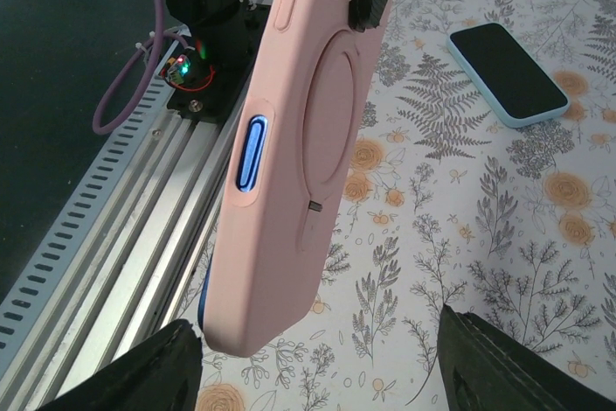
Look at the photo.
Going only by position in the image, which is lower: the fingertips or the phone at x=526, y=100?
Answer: The fingertips are lower in the image.
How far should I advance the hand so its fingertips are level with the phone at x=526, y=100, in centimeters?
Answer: 33.6 centimeters or so.
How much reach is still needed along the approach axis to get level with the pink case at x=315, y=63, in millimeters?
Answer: It's 34 millimeters.
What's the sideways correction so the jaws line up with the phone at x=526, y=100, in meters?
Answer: 0.208 meters right.
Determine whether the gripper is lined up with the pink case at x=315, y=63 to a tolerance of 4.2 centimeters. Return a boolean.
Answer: False
